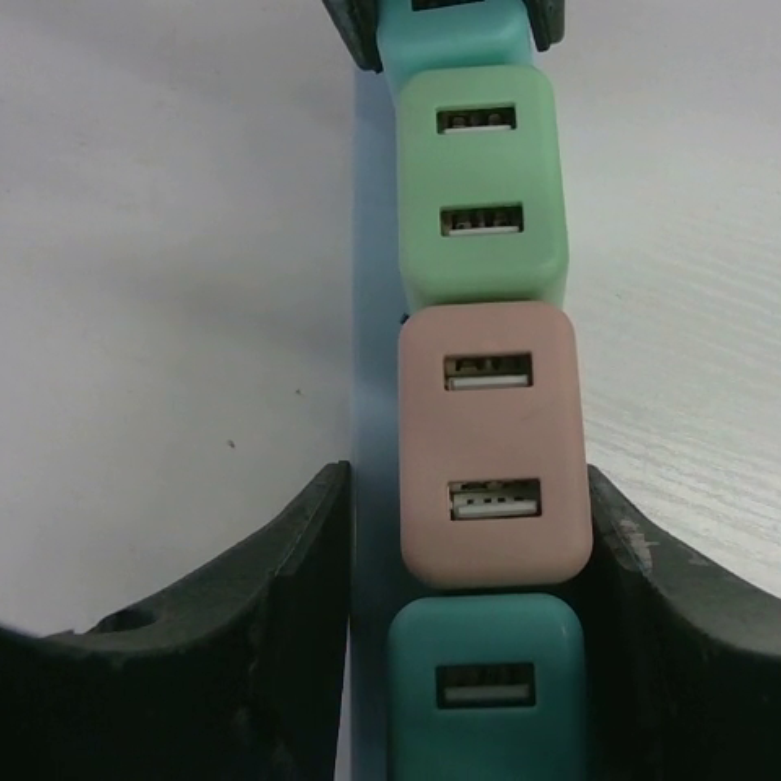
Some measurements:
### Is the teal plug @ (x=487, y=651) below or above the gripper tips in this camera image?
below

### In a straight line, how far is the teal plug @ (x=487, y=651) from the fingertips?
6.0 cm

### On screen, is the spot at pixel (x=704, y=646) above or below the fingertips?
below

